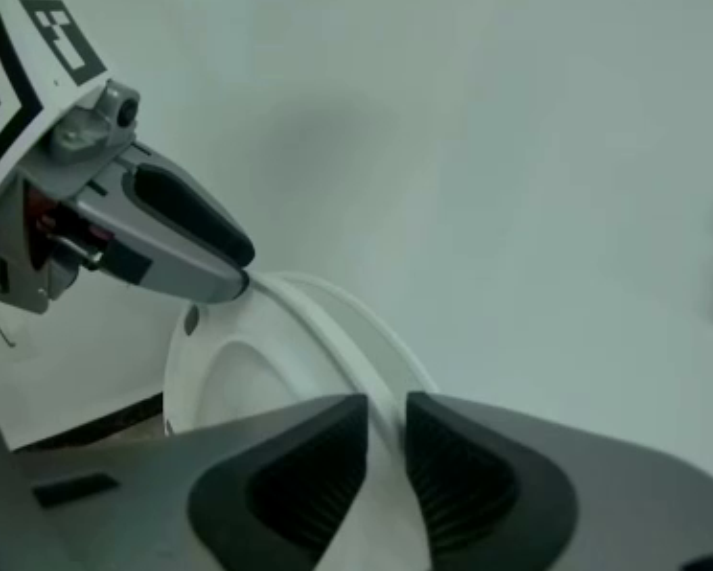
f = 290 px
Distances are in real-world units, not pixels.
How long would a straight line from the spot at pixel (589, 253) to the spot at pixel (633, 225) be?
Straight line: 6.6 centimeters.
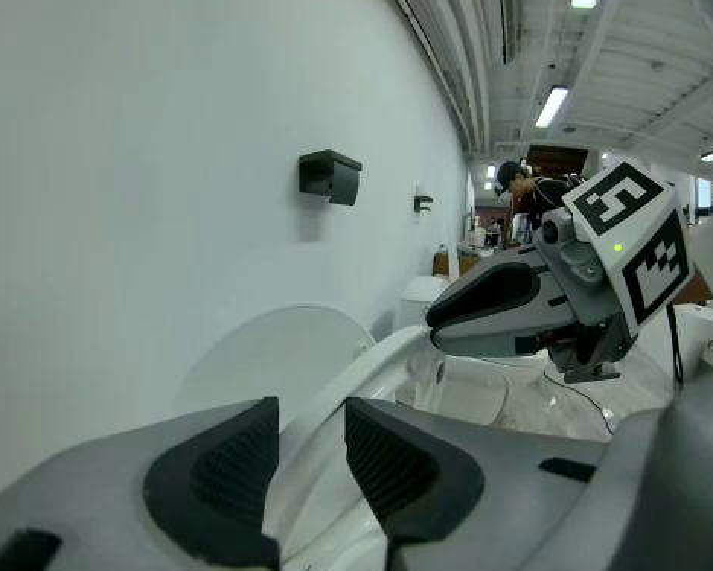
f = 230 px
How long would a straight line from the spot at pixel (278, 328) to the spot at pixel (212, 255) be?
Straight line: 29.7 centimeters.
